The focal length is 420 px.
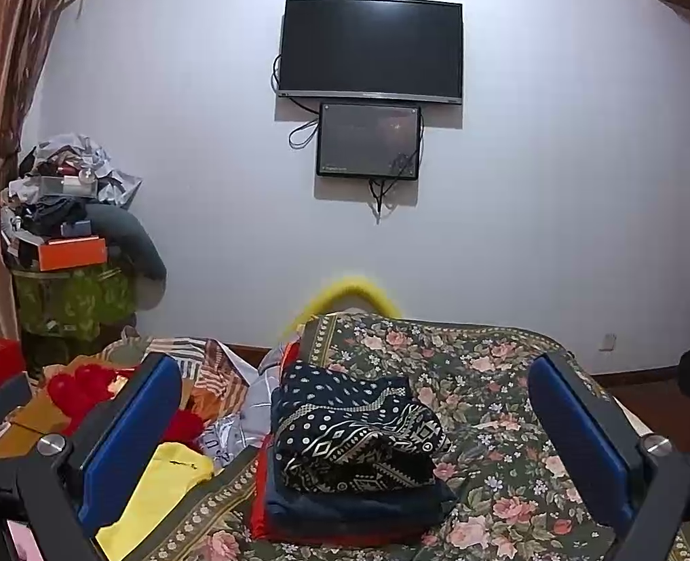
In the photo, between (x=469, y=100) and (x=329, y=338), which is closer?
(x=329, y=338)

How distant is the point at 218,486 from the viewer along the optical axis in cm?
54.0

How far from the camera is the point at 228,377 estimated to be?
114.3cm

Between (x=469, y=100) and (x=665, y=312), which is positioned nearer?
(x=469, y=100)

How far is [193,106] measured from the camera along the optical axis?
5.210ft

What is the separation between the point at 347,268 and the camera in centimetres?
172.6

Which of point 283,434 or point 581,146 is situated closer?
point 283,434

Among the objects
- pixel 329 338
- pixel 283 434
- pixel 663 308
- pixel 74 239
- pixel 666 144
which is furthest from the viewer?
pixel 663 308

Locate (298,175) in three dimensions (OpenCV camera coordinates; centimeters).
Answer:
(-19.1, -42.3, 164.2)

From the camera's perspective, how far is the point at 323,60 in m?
1.455

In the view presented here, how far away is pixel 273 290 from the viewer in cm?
176.6

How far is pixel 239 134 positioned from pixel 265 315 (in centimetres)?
77.9

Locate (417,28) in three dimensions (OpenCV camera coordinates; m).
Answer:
(0.283, -0.978, 1.401)

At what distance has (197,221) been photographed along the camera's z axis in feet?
5.613

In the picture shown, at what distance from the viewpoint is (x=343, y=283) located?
5.706 ft

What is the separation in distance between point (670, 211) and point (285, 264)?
187.0 centimetres

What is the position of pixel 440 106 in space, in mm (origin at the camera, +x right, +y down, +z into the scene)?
(384, -690, 1537)

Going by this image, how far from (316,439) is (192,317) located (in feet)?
4.978

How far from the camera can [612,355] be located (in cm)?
177.4

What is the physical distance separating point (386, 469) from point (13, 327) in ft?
5.528

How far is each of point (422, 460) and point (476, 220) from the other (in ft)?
4.390

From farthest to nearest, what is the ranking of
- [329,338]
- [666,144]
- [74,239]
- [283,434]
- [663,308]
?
[663,308], [666,144], [74,239], [329,338], [283,434]

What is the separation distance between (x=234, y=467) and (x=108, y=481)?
23.82 inches
